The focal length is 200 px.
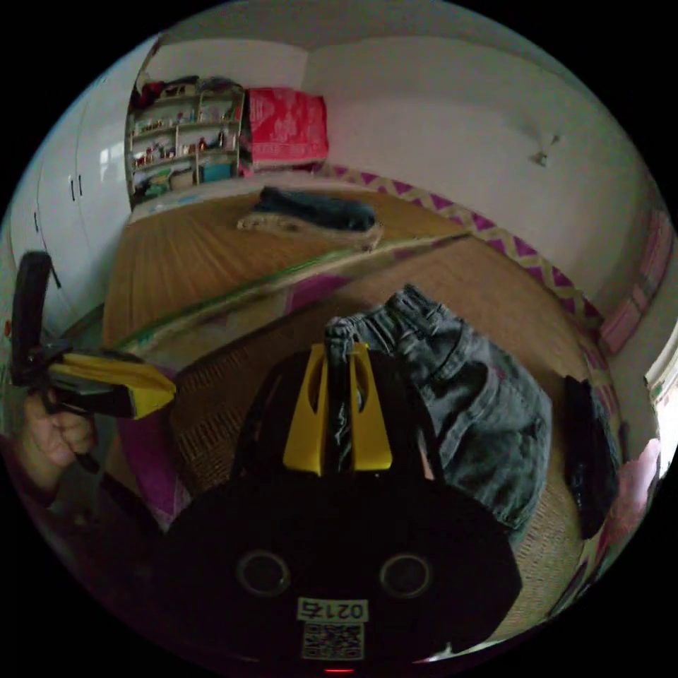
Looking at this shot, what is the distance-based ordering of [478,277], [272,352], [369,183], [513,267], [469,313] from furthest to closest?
[369,183] → [513,267] → [478,277] → [469,313] → [272,352]

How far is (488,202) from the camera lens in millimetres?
1331

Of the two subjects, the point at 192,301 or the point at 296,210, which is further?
the point at 296,210

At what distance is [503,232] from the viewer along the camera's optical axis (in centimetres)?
136.0

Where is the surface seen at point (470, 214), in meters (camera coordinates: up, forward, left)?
(1.302, 1.504, -1.294)

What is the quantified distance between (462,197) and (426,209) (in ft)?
1.390

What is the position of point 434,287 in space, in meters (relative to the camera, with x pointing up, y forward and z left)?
(0.165, 0.535, -0.274)

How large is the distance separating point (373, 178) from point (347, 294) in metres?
2.528

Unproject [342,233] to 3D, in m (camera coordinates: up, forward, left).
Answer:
(0.350, 0.577, -0.003)

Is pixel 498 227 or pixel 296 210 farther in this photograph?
pixel 498 227

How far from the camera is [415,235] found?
867 millimetres

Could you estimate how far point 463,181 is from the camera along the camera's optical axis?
4.555 feet

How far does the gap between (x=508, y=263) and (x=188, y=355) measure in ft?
6.381

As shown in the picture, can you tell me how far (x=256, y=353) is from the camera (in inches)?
11.14

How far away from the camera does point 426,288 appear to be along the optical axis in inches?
20.43

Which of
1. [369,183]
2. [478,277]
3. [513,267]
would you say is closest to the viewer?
[478,277]

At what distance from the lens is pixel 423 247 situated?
771 millimetres

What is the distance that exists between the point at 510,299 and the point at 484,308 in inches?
12.89

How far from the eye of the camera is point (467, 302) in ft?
1.728

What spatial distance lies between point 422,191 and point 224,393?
2504 millimetres

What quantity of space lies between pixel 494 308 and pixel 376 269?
441mm

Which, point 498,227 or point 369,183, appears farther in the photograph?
point 369,183

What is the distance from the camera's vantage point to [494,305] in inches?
22.66
